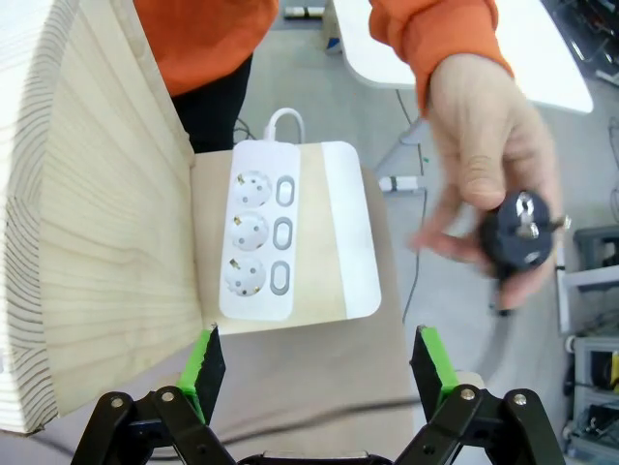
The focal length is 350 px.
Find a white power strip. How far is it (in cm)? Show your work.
Pixel: (256, 283)
Edge pixels: (255, 320), (264, 141)
Size in pixels = sqrt((264 - 255)^2 + (320 - 141)^2) = 179 px
Real size: about 17.5 cm
Depth = focal length * real size / size in pixels = 350 * 17.5 / 179 = 34.2 cm
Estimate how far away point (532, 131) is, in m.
0.169
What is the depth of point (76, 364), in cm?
9.8
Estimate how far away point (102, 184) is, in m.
0.135
